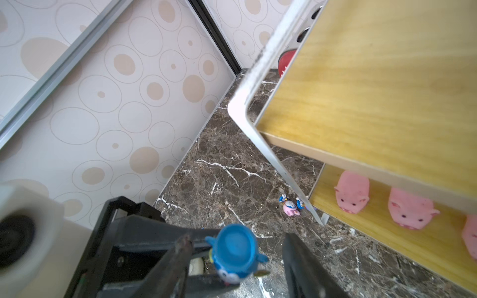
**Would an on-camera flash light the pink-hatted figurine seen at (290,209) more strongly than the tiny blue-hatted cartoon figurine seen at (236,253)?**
No.

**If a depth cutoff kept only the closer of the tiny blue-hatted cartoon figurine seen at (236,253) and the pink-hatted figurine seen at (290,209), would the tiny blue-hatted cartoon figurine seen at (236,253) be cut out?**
No.

